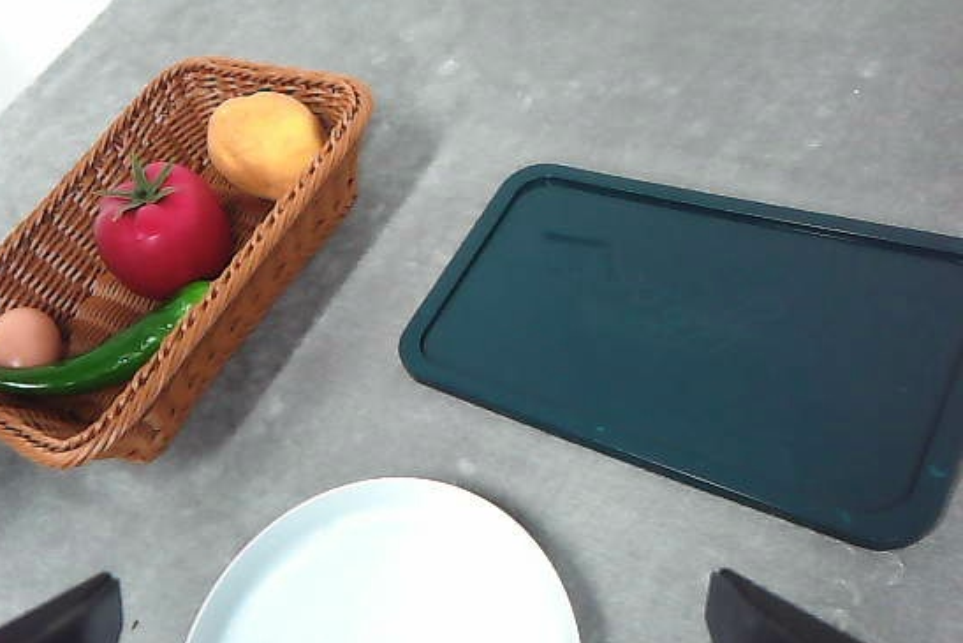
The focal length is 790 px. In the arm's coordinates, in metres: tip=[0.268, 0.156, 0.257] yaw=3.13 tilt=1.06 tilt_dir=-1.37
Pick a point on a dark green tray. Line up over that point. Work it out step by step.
Dark green tray: pixel (761, 354)
Where the gripper would land: below the image
Gap right in the image ≈ 0.095 m
Gap up in the image ≈ 0.195 m
Image right, in the arm's axes = (cos(yaw), sin(yaw)) = (cos(3.13), sin(3.13)) = (-1.000, 0.012)
Image up, in the arm's axes = (-sin(yaw), cos(yaw)) = (-0.012, -1.000)
Move = gap right × image right + gap up × image up = 0.095 × (-1.000, 0.012) + 0.195 × (-0.012, -1.000) = (-0.097, -0.194) m
New position = tip + move = (0.268, 0.156) + (-0.097, -0.194) = (0.171, -0.038) m
Length of the move = √((-0.097)² + (-0.194)²) = 0.217 m
Lined up before the move (within 0.02 m)? 0.217 ≥ 0.02, so no
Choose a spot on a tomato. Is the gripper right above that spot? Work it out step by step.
Tomato: pixel (162, 231)
Where the gripper would land: below the image
Gap right in the image ≈ -0.200 m
Gap up in the image ≈ 0.302 m
Image right, in the arm's axes = (cos(yaw), sin(yaw)) = (cos(3.13), sin(3.13)) = (-1.000, 0.012)
Image up, in the arm's axes = (-sin(yaw), cos(yaw)) = (-0.012, -1.000)
Move = gap right × image right + gap up × image up = -0.200 × (-1.000, 0.012) + 0.302 × (-0.012, -1.000) = (0.196, -0.304) m
New position = tip + move = (0.268, 0.156) + (0.196, -0.304) = (0.464, -0.148) m
Length of the move = √(0.196² + (-0.304)²) = 0.362 m
Lined up (within 0.02 m)? 0.362 ≥ 0.02, so no
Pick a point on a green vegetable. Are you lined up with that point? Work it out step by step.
Green vegetable: pixel (115, 360)
Where the gripper would land: below the image
Gap right in the image ≈ -0.245 m
Gap up in the image ≈ 0.249 m
Image right, in the arm's axes = (cos(yaw), sin(yaw)) = (cos(3.13), sin(3.13)) = (-1.000, 0.012)
Image up, in the arm's axes = (-sin(yaw), cos(yaw)) = (-0.012, -1.000)
Move = gap right × image right + gap up × image up = -0.245 × (-1.000, 0.012) + 0.249 × (-0.012, -1.000) = (0.242, -0.252) m
New position = tip + move = (0.268, 0.156) + (0.242, -0.252) = (0.510, -0.096) m
Length of the move = √(0.242² + (-0.252)²) = 0.349 m
Lined up (within 0.02 m)? 0.349 ≥ 0.02, so no
